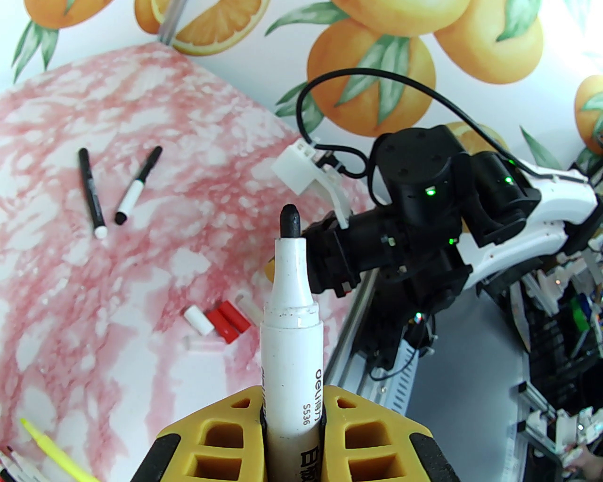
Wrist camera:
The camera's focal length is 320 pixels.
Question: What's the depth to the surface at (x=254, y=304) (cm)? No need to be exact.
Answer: 36 centimetres

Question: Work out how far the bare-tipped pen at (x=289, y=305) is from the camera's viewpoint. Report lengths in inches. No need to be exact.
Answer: 3 inches

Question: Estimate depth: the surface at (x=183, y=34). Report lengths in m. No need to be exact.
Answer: 0.64 metres

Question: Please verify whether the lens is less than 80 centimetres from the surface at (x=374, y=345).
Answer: Yep

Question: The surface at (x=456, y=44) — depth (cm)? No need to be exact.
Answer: 45 centimetres

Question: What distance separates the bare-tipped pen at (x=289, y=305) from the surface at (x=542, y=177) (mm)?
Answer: 335 millimetres

